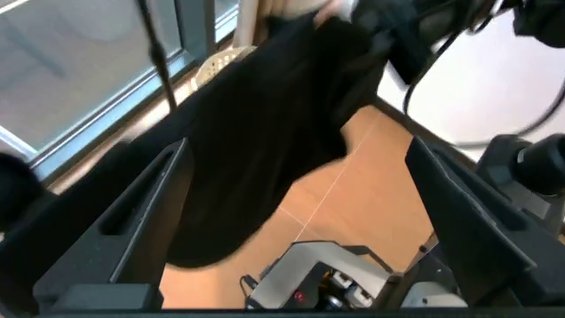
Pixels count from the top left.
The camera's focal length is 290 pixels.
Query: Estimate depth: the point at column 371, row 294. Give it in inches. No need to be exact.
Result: About 40 in.
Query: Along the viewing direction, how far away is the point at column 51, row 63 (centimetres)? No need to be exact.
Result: About 103 cm.
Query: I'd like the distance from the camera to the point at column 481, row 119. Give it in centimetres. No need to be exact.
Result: About 134 cm.
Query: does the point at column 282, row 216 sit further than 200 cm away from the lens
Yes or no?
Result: No.
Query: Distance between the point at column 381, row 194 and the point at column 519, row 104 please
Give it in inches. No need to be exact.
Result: About 27 in.
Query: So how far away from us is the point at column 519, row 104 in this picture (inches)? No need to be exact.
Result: About 47 in.
